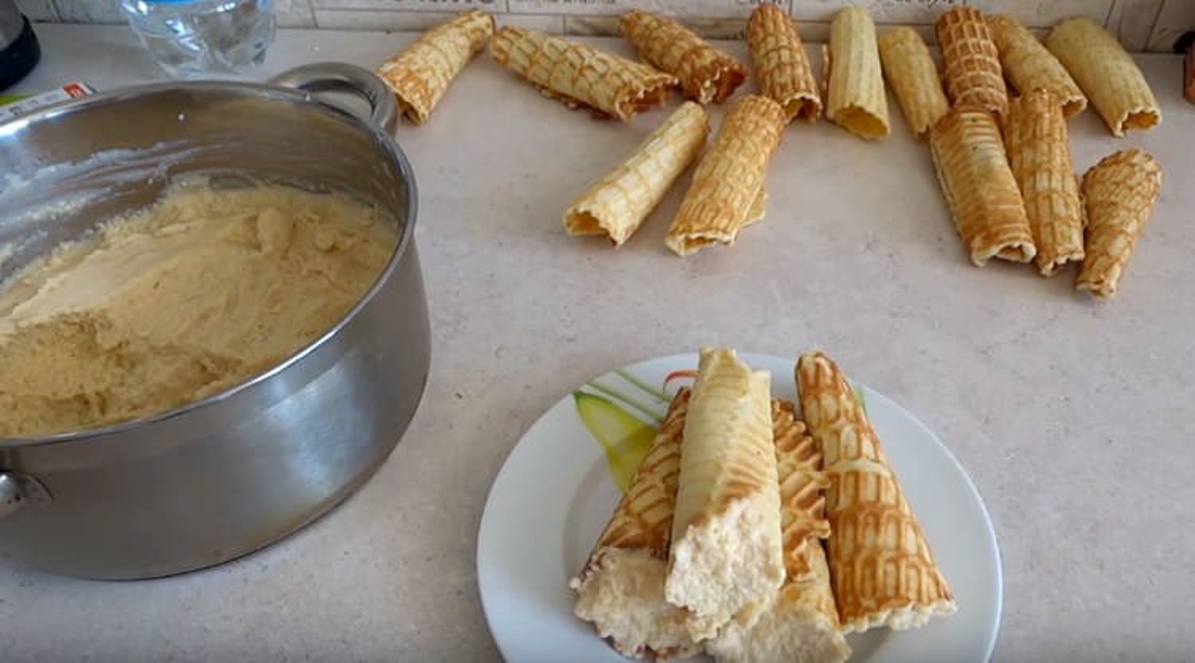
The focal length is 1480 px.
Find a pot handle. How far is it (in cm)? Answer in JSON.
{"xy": [346, 83], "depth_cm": 81.7}
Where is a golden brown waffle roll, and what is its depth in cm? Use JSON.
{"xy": [725, 496], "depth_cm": 64.1}
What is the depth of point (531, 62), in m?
0.98
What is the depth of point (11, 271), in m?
0.81
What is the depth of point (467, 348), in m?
0.81
